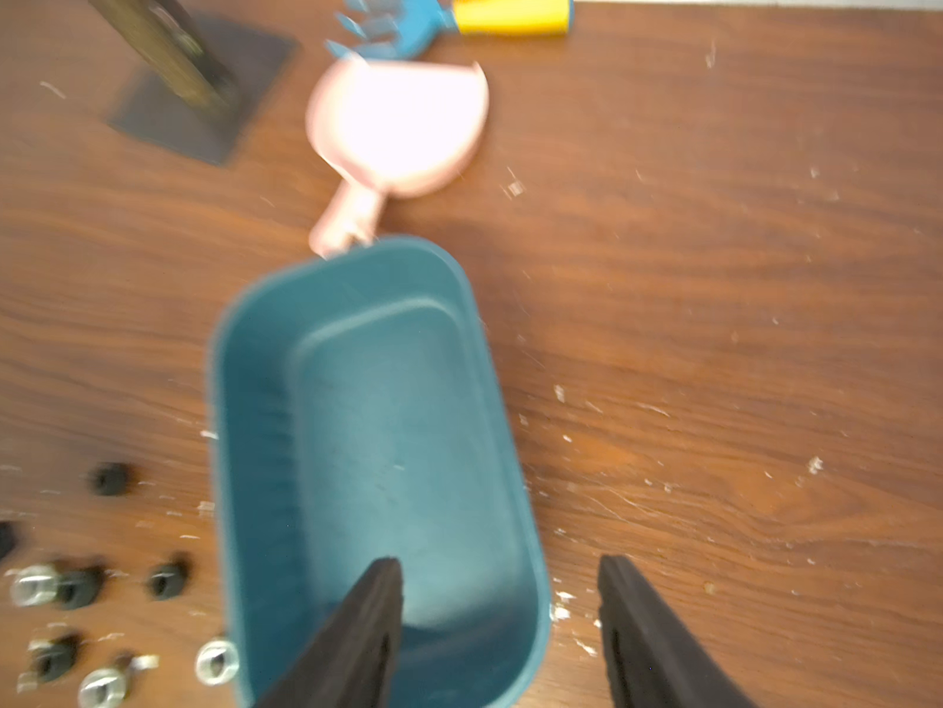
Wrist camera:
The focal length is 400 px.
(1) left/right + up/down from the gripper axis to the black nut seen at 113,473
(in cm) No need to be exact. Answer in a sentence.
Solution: The in-plane displacement from the gripper axis to the black nut seen at 113,473 amounts to 29 cm to the left and 12 cm down.
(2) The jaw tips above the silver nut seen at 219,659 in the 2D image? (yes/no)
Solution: Yes.
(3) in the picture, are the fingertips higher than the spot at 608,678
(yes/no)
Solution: Yes.
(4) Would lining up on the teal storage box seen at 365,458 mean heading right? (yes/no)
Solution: No
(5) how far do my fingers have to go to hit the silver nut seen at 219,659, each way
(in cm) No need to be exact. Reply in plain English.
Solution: About 18 cm to the left, 20 cm down and 9 cm forward.
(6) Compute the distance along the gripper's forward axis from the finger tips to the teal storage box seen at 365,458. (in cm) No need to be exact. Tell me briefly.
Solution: Approx. 17 cm.
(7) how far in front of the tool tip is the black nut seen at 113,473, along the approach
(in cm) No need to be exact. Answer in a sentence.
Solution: It's 17 cm.
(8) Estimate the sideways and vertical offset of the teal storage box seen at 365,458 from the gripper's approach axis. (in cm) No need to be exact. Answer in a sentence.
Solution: To line the gripper up with the teal storage box seen at 365,458 in its own frame, it should move 9 cm to the left and 10 cm down.
